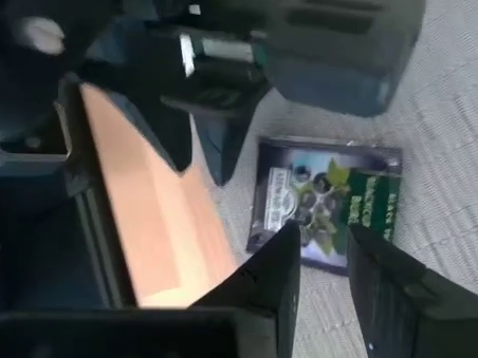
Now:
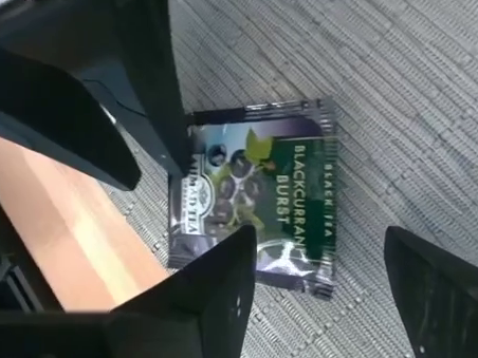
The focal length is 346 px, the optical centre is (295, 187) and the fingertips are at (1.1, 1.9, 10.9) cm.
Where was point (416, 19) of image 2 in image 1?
out of view
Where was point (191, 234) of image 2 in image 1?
[271, 231]
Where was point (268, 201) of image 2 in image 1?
[342, 213]
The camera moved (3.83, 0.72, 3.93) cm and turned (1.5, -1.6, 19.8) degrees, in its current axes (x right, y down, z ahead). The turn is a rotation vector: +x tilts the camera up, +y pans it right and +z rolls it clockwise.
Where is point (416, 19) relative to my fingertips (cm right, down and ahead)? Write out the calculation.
Same point in image 1: out of view, so can't triangulate
Depth ≈ 9.5 cm
Right of the camera = (x - centre x) * depth / focal length = (416 - 295) * 9.5 / 346 = 3.3 cm
Down from the camera = (y - centre y) * depth / focal length = (19 - 187) * 9.5 / 346 = -4.6 cm
Offset = (right, down, depth) - fingertips = (3.3, -4.6, 9.5) - (1.1, 1.9, 10.9) = (2.2, -6.5, -1.4) cm
Would the fingertips close on that exact spot? no
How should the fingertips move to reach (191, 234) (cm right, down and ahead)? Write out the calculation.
Same point in image 1: (271, 231)
Lens distortion: small
With the camera's turn undone = (271, 231) rotated by (-1.5, 1.6, -19.8) degrees = (298, 244)
Disparity in x = 298 - 191 = 107 px
Pixels from centre = 298 - 295 = 3 px
Depth = (focal length * move right - pixels from centre * move ahead) / disparity = (346 * 3.83 - 3 * 3.93) / 107 = (1325.18 - 11.79) / 107 = 1313.39 / 107 = 12.3 cm
Right of the camera = (x - centre x) * depth / focal length = (191 - 295) * 12.3 / 346 = -3.7 cm
Down from the camera = (y - centre y) * depth / focal length = (234 - 187) * 12.3 / 346 = 1.7 cm
Offset = (right, down, depth) - fingertips = (-3.7, 1.7, 12.3) - (1.1, 1.9, 10.9) = (-4.8, -0.2, 1.4) cm
Would the fingertips close on that exact spot? maybe
